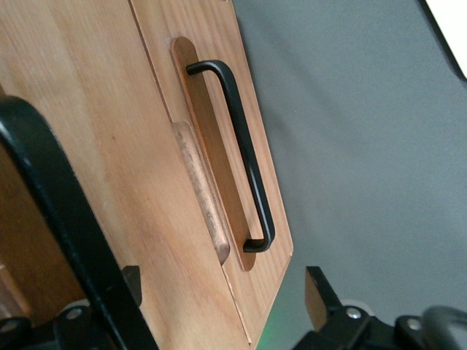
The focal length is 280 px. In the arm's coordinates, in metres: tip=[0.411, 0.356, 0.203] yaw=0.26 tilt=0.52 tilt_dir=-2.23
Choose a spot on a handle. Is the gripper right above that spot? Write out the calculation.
Handle: pixel (253, 246)
Going straight down, the gripper lands at: (305, 147)
Offset right in the image ≈ -0.014 m
Offset up in the image ≈ -0.054 m
Image right, in the arm's axes = (cos(yaw), sin(yaw)) = (cos(0.26), sin(0.26)) = (0.966, 0.257)
Image up, in the arm's axes = (-sin(yaw), cos(yaw)) = (-0.257, 0.966)
Move = offset right × image right + offset up × image up = -0.014 × (0.966, 0.257) + (-0.054) × (-0.257, 0.966) = (0.000, -0.056) m
Target = tip + move = (0.411, 0.356) + (0.000, -0.056) = (0.411, 0.300) m
Distance to move = √(0.000² + (-0.056)²) = 0.056 m
Lined up (within 0.02 m)? 0.056 ≥ 0.02, so no
